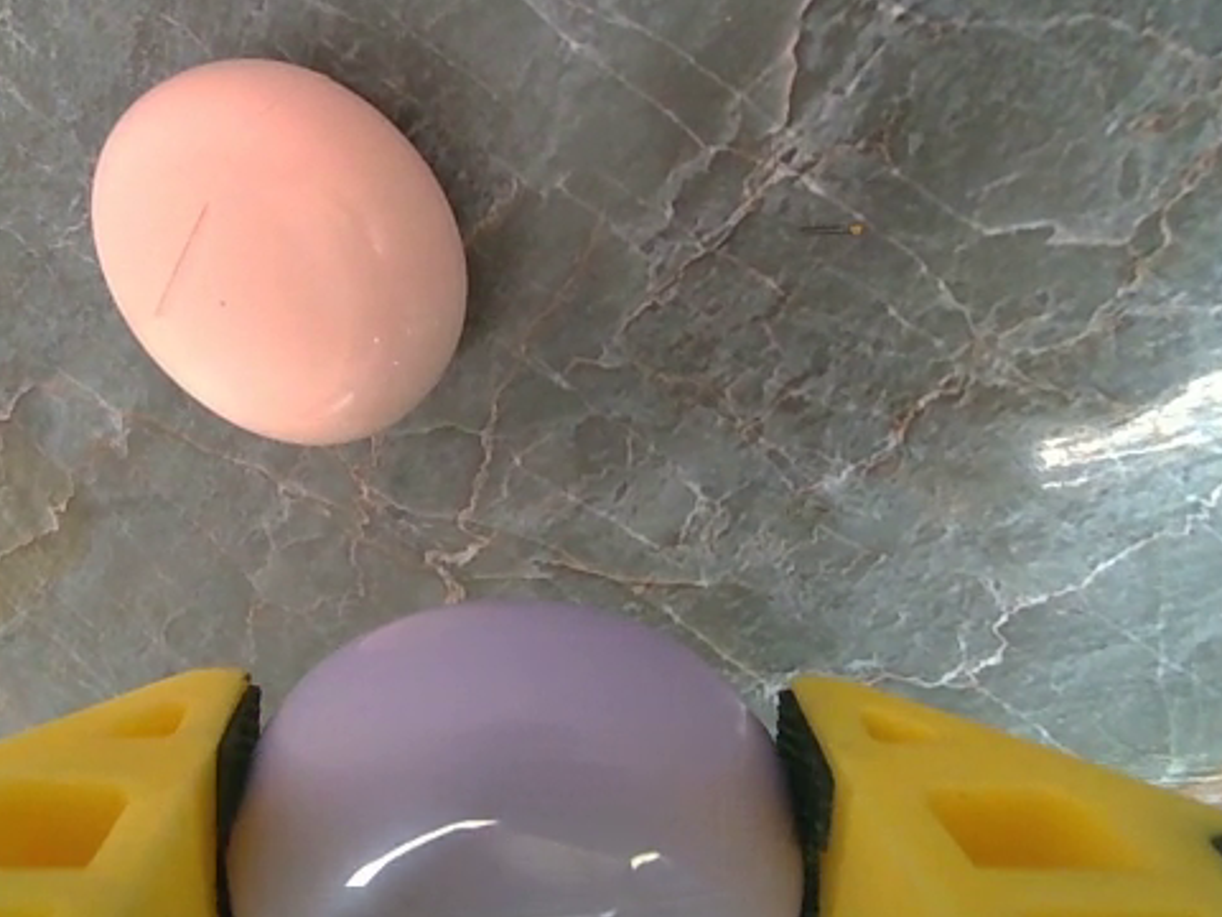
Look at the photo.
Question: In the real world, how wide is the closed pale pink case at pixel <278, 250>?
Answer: 4.8 cm.

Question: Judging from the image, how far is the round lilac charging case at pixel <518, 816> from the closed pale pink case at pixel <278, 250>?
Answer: 6.4 cm.

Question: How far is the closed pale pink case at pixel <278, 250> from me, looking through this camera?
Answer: 11.1 cm.

